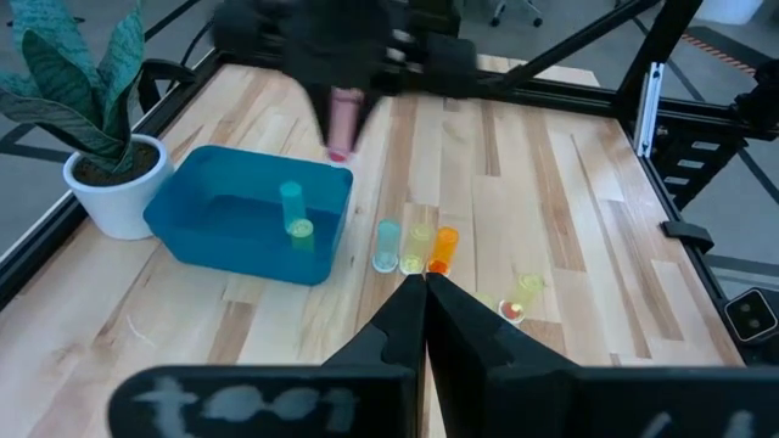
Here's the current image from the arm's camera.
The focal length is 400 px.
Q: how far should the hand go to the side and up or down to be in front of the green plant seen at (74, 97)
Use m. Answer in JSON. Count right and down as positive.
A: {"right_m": -0.285, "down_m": -0.042}
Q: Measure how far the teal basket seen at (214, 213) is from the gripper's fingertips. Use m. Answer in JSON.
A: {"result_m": 0.413}
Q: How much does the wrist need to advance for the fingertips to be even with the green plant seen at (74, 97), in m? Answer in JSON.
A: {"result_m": 0.256}
